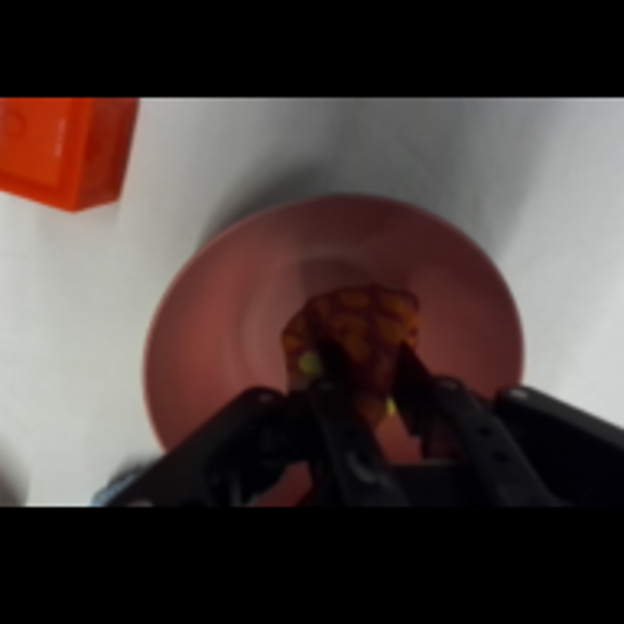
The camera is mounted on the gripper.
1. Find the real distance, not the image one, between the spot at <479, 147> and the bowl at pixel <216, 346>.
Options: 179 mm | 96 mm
179 mm
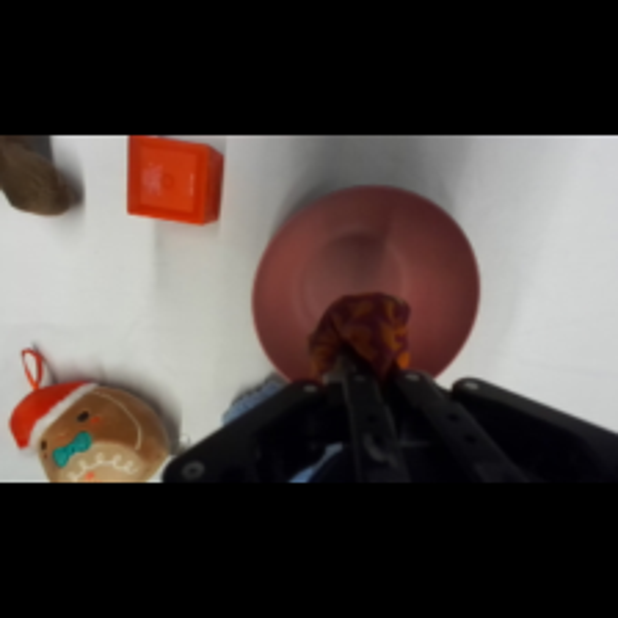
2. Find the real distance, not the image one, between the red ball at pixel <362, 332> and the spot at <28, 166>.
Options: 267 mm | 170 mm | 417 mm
267 mm
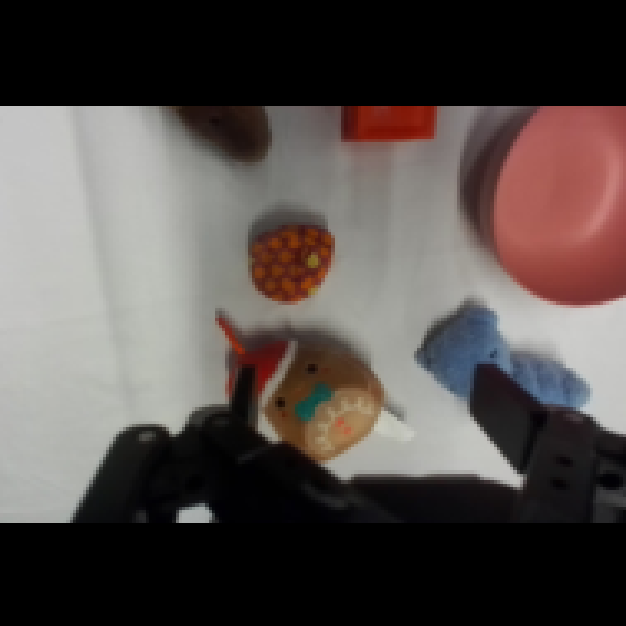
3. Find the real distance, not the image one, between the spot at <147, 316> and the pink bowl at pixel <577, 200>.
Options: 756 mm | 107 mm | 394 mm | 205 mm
394 mm
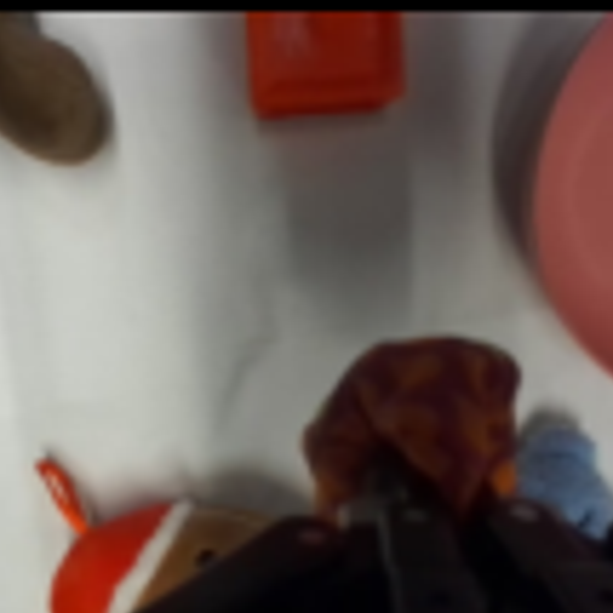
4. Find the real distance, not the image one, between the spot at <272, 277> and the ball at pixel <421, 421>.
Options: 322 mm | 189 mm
189 mm
